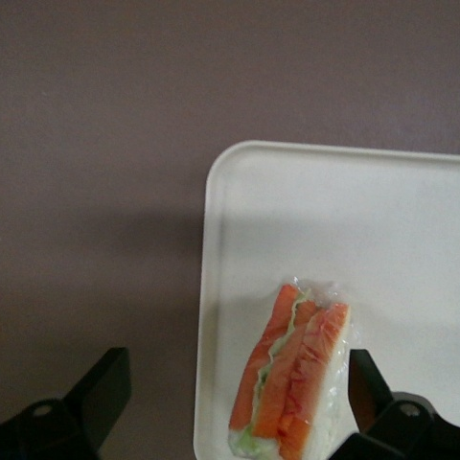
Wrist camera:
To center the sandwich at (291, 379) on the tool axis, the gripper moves 2.4 centimeters to the right and 3.1 centimeters down.
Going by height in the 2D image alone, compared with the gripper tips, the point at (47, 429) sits lower.
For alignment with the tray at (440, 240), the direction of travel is right.
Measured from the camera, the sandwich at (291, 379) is 20.0 centimeters away.
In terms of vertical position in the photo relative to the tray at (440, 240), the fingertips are further down.
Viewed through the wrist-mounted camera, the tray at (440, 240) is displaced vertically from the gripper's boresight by 3.2 centimeters up.
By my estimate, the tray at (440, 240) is 25.9 centimeters from the camera.
